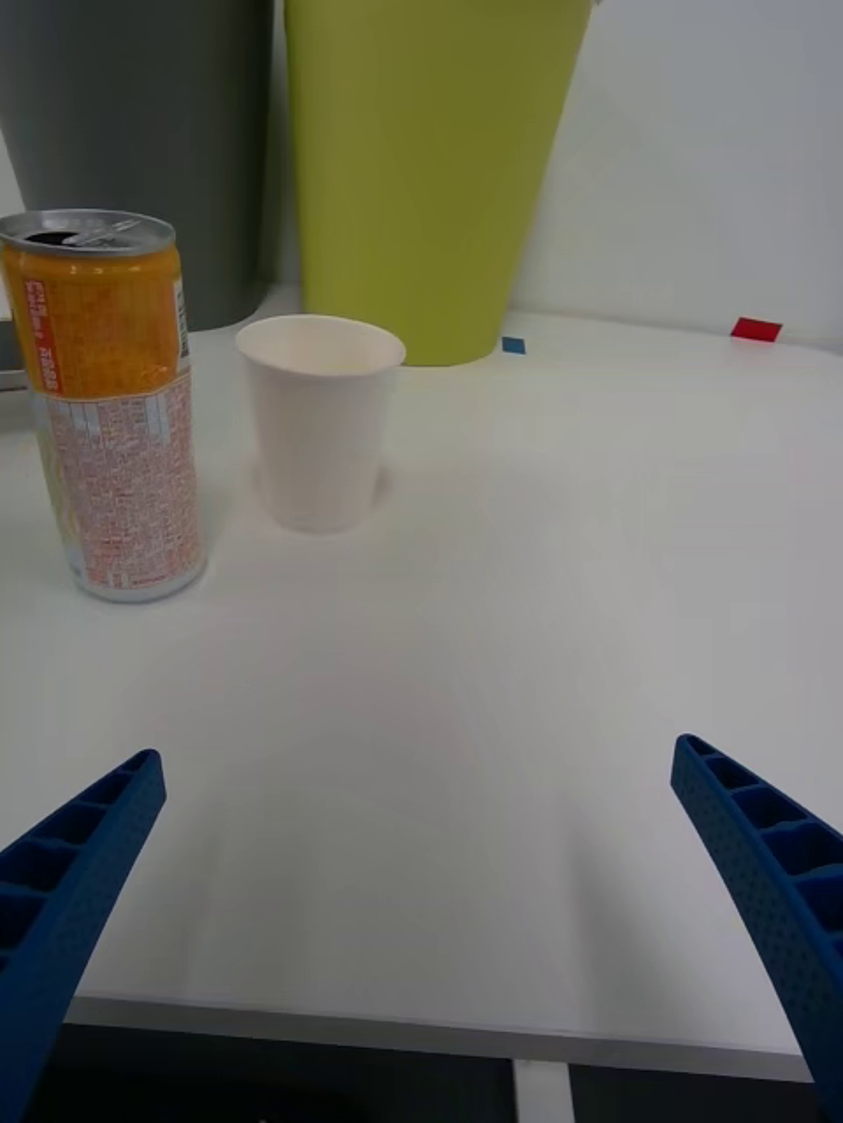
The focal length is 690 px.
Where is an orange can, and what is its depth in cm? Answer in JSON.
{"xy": [108, 402], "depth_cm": 21.9}
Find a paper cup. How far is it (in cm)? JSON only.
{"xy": [322, 422], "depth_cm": 28.0}
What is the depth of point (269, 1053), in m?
0.17
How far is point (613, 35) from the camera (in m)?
0.52
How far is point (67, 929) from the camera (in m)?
0.10
